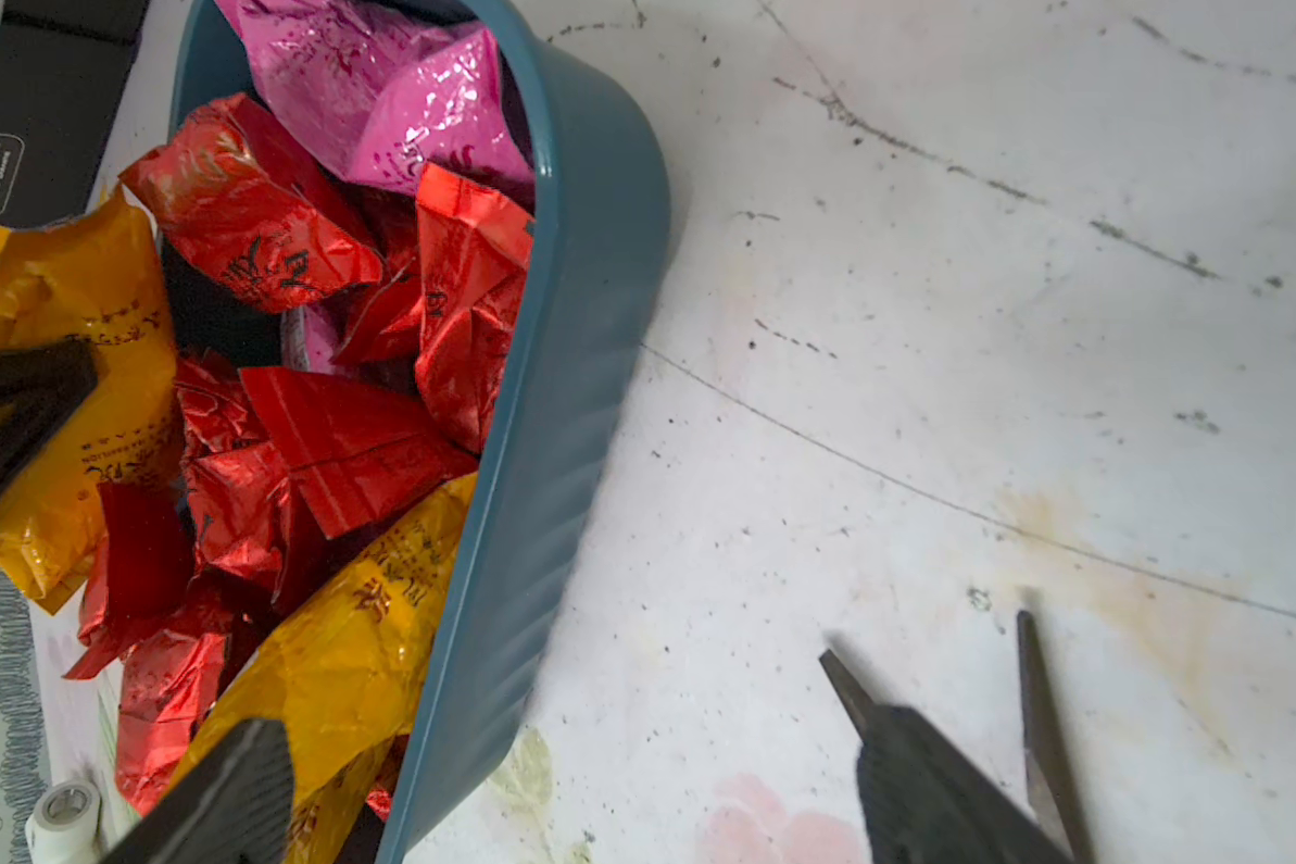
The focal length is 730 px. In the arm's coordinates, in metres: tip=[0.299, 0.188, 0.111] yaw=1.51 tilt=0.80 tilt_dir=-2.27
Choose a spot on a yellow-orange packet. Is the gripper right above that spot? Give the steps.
Yellow-orange packet: pixel (335, 673)
Where the gripper would land: (844, 564)
Error right in the image ≈ -0.095 m
Error up in the image ≈ -0.026 m
Image right, in the arm's axes = (cos(yaw), sin(yaw)) = (cos(1.51), sin(1.51)) = (0.061, 0.998)
Image up, in the arm's axes = (-sin(yaw), cos(yaw)) = (-0.998, 0.061)
Move = error right × image right + error up × image up = -0.095 × (0.061, 0.998) + (-0.026) × (-0.998, 0.061) = (0.020, -0.096) m
Target = tip + move = (0.299, 0.188) + (0.020, -0.096) = (0.319, 0.092) m
Distance to move = √(0.020² + (-0.096)²) = 0.098 m
Lined up (within 0.02 m)? 0.098 ≥ 0.02, so no
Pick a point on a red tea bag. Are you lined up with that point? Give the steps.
Red tea bag: pixel (234, 189)
Where the gripper would land: (844, 564)
Error right in the image ≈ -0.137 m
Error up in the image ≈ 0.086 m
Image right, in the arm's axes = (cos(yaw), sin(yaw)) = (cos(1.51), sin(1.51)) = (0.061, 0.998)
Image up, in the arm's axes = (-sin(yaw), cos(yaw)) = (-0.998, 0.061)
Move = error right × image right + error up × image up = -0.137 × (0.061, 0.998) + 0.086 × (-0.998, 0.061) = (-0.094, -0.131) m
Target = tip + move = (0.299, 0.188) + (-0.094, -0.131) = (0.205, 0.057) m
Distance to move = √((-0.094)² + (-0.131)²) = 0.161 m
Lined up (within 0.02 m)? 0.161 ≥ 0.02, so no
